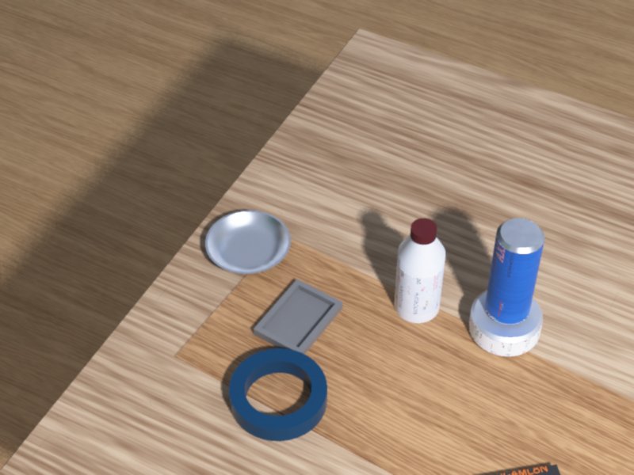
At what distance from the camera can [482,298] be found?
143.1 cm

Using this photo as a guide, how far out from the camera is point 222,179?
285.3cm

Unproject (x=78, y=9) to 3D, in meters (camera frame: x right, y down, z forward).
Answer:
(-0.657, -0.627, 3.296)

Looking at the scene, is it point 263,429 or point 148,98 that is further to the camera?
point 148,98

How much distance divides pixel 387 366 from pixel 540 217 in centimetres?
32.0

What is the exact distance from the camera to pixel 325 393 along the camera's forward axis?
1.354 meters

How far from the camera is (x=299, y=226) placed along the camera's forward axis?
5.124 feet

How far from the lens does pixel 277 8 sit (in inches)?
129.82

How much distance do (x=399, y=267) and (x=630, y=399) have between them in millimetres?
304

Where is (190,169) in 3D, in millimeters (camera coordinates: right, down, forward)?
(-303, -163, 2875)

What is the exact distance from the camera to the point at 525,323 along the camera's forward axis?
1.406 metres

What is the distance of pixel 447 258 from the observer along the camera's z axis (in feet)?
4.997

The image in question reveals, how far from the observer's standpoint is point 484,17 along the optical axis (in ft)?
10.721

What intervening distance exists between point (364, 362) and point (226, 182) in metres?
1.487

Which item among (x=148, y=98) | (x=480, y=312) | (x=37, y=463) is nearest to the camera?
(x=37, y=463)

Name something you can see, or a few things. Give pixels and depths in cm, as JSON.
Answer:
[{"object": "bottle", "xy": [419, 273], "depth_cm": 138.3}]

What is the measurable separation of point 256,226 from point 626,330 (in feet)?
1.577
